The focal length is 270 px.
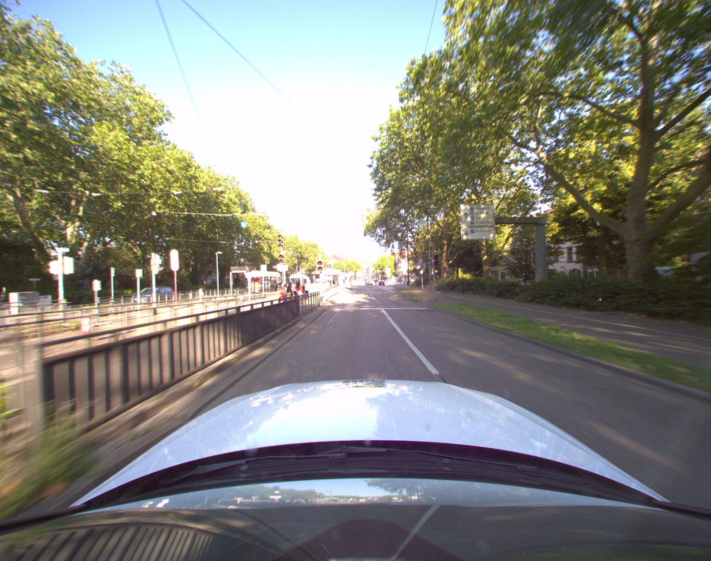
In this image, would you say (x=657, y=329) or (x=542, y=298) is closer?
(x=657, y=329)

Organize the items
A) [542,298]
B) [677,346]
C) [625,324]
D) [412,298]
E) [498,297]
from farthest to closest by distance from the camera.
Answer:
[412,298] > [498,297] > [542,298] > [625,324] > [677,346]

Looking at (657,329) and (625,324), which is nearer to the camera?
(657,329)

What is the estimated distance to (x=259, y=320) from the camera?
678 centimetres

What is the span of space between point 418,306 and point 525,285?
7635 mm

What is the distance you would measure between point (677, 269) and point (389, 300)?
14890mm

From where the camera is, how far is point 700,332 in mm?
6347

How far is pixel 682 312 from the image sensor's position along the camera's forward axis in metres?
7.79

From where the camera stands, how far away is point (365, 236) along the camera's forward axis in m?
38.2

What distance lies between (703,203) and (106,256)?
47754 millimetres

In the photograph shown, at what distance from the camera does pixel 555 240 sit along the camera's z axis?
2421 cm

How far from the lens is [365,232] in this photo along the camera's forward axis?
3809 centimetres

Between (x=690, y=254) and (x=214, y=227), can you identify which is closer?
(x=690, y=254)

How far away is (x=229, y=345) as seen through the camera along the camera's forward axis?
5.19 metres

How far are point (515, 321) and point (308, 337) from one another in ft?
22.4

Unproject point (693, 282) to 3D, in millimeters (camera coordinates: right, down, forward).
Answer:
(10890, 103, 8687)

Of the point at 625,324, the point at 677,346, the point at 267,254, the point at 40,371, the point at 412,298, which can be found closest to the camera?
the point at 40,371

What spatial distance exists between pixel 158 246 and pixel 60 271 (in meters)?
13.9

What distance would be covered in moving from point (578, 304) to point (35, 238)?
3862cm

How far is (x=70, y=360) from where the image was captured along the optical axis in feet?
7.76

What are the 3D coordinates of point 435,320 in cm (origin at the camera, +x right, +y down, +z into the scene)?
(297, 162, 1048)

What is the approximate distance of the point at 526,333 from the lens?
7.13 m

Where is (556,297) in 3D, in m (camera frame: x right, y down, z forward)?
(9.45, 0.89, 12.79)
